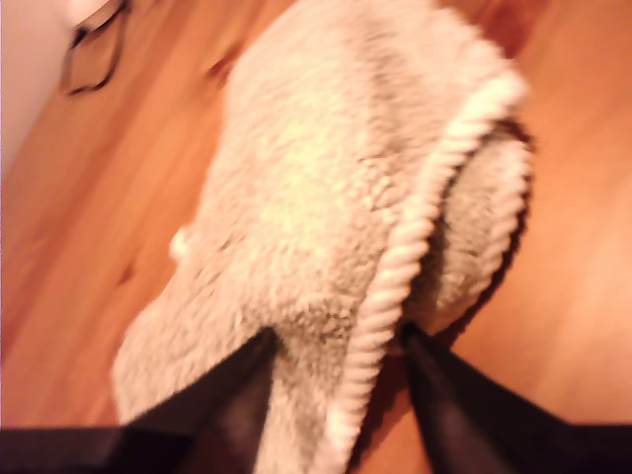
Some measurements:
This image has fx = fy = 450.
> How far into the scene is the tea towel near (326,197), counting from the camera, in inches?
4.9 inches.
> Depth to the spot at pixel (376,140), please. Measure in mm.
121 millimeters.
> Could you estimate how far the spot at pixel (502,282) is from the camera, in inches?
5.6 inches.
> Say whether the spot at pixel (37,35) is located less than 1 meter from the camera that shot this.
Yep.
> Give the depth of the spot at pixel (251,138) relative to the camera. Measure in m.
0.156 meters.
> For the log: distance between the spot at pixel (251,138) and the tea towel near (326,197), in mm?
48 millimeters.
